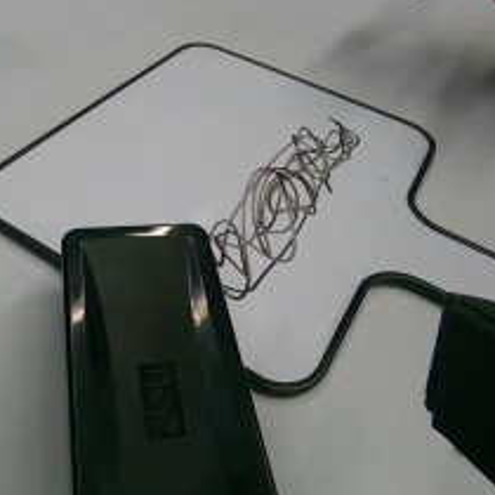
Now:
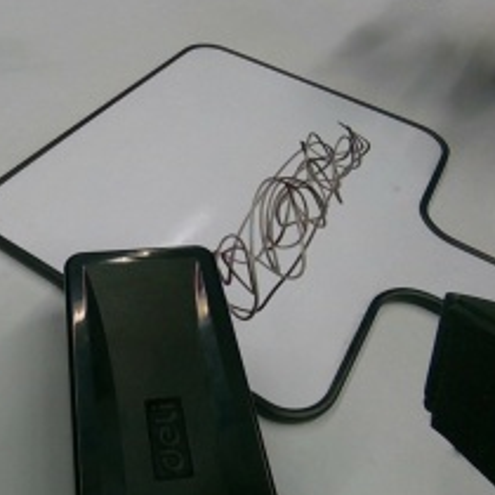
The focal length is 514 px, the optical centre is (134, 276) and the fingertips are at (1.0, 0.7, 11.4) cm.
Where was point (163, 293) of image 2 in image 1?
[158, 267]
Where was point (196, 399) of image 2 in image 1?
[189, 366]
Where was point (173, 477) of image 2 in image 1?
[165, 436]
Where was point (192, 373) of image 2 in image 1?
[185, 343]
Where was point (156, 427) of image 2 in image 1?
[149, 389]
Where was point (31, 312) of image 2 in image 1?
[29, 290]
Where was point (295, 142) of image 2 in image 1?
[287, 135]
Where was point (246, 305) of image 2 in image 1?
[238, 285]
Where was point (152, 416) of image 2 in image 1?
[145, 379]
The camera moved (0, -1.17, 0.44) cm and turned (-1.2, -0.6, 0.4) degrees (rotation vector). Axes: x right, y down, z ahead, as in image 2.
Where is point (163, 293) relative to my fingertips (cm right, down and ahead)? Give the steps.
Match in image 1: (158, 267)
Lens distortion: small
Corrected for the turn = (158, 267) rotated by (1.2, 0.6, -0.4) degrees = (163, 256)
Parallax in y = 256 - 293 = -37 px
Pixels from centre = 256 - 276 = -20 px
Depth = (focal length * move down - pixels from centre * move ahead) / parallax = (514 * (-1.17) - (-20) * 0.44) / (-37) = (-601.38 - (-8.8)) / (-37) = -592.58 / (-37) = 16.0 cm
Right of the camera = (x - centre x) * depth / focal length = (163 - 134) * 16.0 / 514 = 0.9 cm
Down from the camera = (y - centre y) * depth / focal length = (293 - 276) * 16.0 / 514 = 0.5 cm
Offset = (right, down, depth) - fingertips = (0.9, 0.5, 16.0) - (1.0, 0.7, 11.4) = (-0.1, -0.2, 4.6) cm
Between the fingers? no
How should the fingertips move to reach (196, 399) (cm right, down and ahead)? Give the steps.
Match in image 1: (189, 366)
Lens distortion: small
Corrected for the turn = (189, 366) rotated by (1.2, 0.6, -0.4) degrees = (195, 355)
Parallax in y = 355 - 399 = -44 px
Pixels from centre = 355 - 276 = 79 px
Depth = (focal length * move down - pixels from centre * move ahead) / parallax = (514 * (-1.17) - 79 * 0.44) / (-44) = (-601.38 - 34.76) / (-44) = -636.14 / (-44) = 14.5 cm
Right of the camera = (x - centre x) * depth / focal length = (196 - 134) * 14.5 / 514 = 1.7 cm
Down from the camera = (y - centre y) * depth / focal length = (399 - 276) * 14.5 / 514 = 3.5 cm
Offset = (right, down, depth) - fingertips = (1.7, 3.5, 14.5) - (1.0, 0.7, 11.4) = (0.7, 2.8, 3.1) cm
Between the fingers? no
